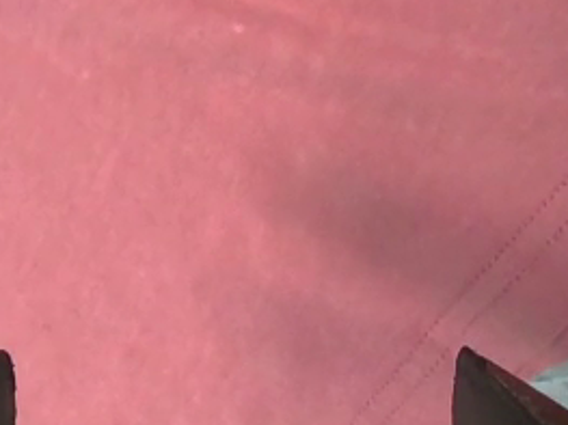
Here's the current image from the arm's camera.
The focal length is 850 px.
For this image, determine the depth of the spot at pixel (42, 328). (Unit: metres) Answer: The spot at pixel (42, 328) sits about 0.237 m away.
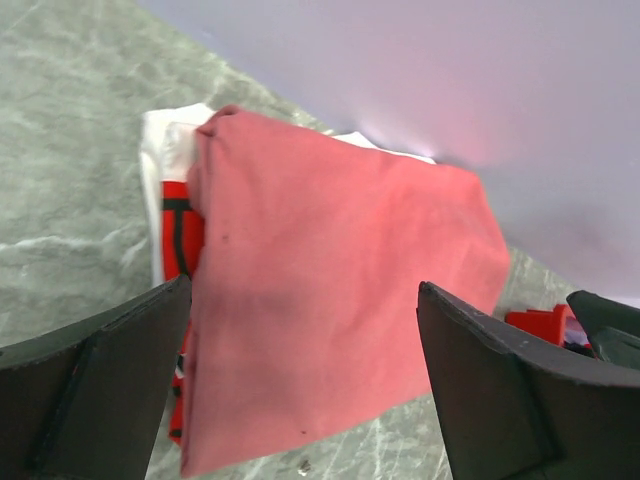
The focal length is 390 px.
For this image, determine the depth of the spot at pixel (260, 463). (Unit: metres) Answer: The spot at pixel (260, 463) sits about 0.296 m away.
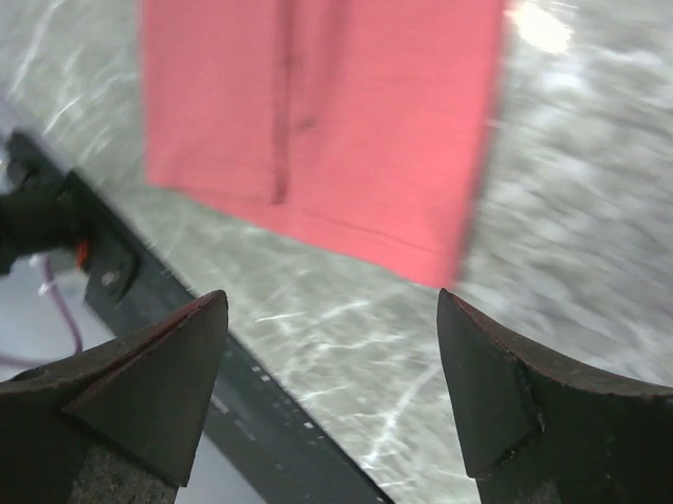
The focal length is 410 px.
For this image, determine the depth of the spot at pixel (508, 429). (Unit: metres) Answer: The spot at pixel (508, 429) sits about 0.083 m away.
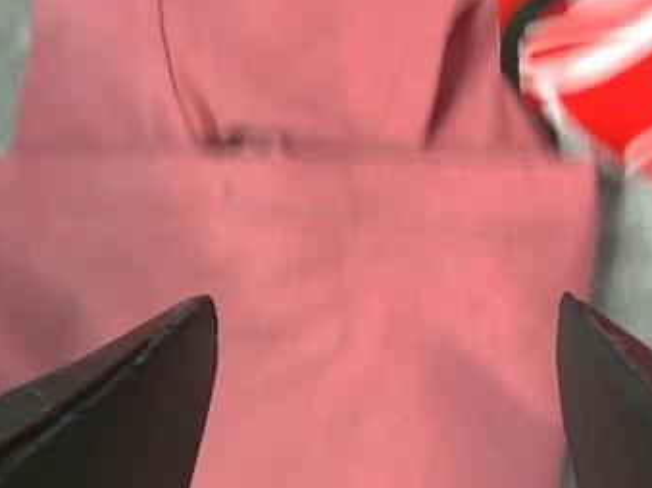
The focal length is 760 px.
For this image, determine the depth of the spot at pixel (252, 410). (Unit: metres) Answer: The spot at pixel (252, 410) sits about 0.261 m away.
